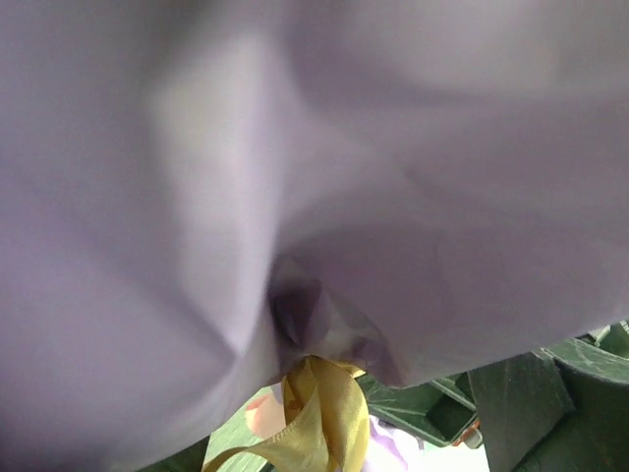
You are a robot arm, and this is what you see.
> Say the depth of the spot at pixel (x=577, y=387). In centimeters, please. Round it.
7 centimeters, roughly.
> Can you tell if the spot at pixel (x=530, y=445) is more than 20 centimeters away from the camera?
no
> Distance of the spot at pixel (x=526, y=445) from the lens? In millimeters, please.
Close to 85 millimeters.
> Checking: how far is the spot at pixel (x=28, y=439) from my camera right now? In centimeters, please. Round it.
Maybe 6 centimeters.
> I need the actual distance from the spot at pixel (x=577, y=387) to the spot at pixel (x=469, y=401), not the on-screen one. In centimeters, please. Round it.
14 centimeters or so.
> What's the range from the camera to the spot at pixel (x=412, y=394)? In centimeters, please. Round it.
About 18 centimeters.
